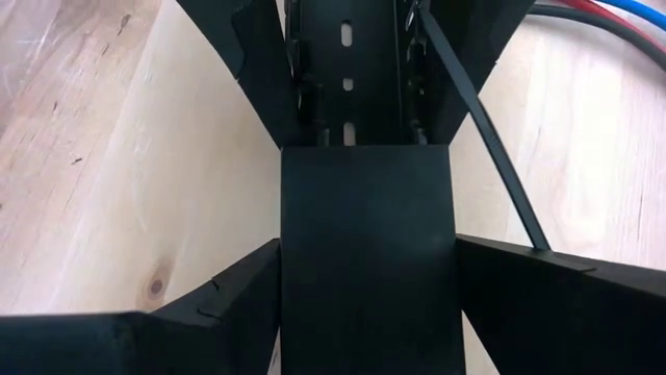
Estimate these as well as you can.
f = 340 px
**Question:** Is the surface at column 282, row 240 set back farther from the camera than the surface at column 497, row 201?
1) No 2) Yes
**Answer:** 1

**Question:** Report the depth value at the surface at column 230, row 253.
1) 13.9 centimeters 2) 6.8 centimeters
**Answer:** 1

**Question:** Please estimate how far the surface at column 230, row 253 lies from the surface at column 617, row 216.
1) 16.9 centimeters 2) 7.8 centimeters
**Answer:** 1

**Question:** What is the depth value of the surface at column 617, row 216?
1) 25.6 centimeters 2) 76.5 centimeters 3) 44.3 centimeters 4) 14.8 centimeters
**Answer:** 4

**Question:** Could you work out the distance between the surface at column 159, row 228 and the surface at column 282, row 240?
1) 7.6 centimeters 2) 11.6 centimeters 3) 4.9 centimeters 4) 3.2 centimeters
**Answer:** 1

**Question:** What's the camera's distance to the surface at column 159, row 228?
1) 13.9 centimeters 2) 20.6 centimeters 3) 30.4 centimeters 4) 9.5 centimeters
**Answer:** 1

**Question:** Would the surface at column 131, row 147 be more than 30 centimeters from the camera in this shot?
1) Yes 2) No
**Answer:** 2

